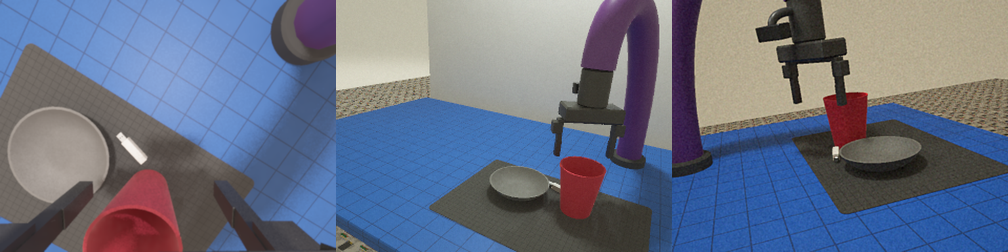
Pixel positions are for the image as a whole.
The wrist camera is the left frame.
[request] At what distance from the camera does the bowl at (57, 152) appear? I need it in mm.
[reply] Maybe 206 millimeters.
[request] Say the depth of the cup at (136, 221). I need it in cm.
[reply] I'd say 18.8 centimeters.
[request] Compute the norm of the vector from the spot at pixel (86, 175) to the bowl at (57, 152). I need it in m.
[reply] Straight line: 0.053 meters.
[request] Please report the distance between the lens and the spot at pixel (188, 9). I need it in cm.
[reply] That's 18.8 centimeters.
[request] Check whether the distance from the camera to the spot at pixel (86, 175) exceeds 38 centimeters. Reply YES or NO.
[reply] NO
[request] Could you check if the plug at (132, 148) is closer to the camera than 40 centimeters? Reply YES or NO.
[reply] YES
